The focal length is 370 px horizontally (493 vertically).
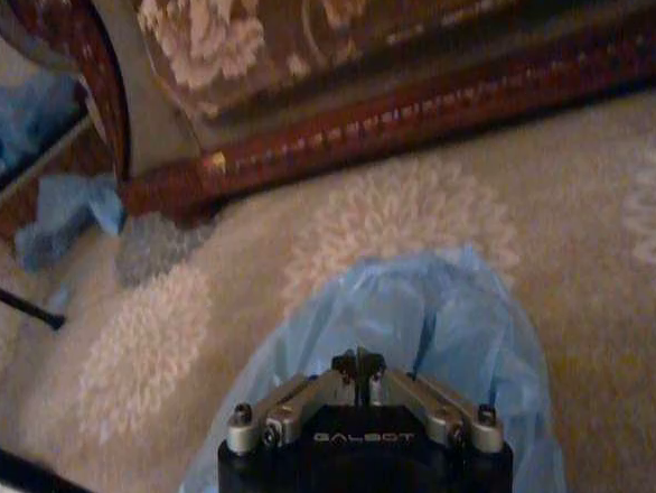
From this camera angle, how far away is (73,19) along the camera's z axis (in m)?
0.687

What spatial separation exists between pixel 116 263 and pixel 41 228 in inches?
11.53

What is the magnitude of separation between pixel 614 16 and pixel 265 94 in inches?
23.08

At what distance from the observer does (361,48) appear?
57.6cm

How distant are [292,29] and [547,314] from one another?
505mm

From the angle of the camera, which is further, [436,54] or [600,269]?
[436,54]

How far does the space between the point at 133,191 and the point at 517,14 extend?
880 millimetres

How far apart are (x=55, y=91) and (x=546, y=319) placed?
1.483 metres

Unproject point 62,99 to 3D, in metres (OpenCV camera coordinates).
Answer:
(-0.900, -0.374, 1.235)

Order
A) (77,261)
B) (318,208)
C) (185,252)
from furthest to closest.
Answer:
(77,261) → (185,252) → (318,208)

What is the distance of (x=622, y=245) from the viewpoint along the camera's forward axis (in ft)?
1.775

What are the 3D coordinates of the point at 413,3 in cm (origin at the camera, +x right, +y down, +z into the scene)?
(12.5, -26.5, 52.7)

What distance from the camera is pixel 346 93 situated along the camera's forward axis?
716 millimetres

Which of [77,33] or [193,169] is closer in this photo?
[77,33]

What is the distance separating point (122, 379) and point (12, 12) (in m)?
0.571

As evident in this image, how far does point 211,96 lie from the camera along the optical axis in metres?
0.661

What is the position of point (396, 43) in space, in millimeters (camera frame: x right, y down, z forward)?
(109, -240, 569)

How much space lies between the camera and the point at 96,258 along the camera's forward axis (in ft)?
3.585

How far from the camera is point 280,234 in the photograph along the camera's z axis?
853 mm

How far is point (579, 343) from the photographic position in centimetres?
48.9

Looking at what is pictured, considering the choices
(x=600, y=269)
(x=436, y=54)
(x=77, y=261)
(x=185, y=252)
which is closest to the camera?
(x=600, y=269)

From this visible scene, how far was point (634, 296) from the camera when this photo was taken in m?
0.495

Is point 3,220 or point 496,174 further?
point 3,220
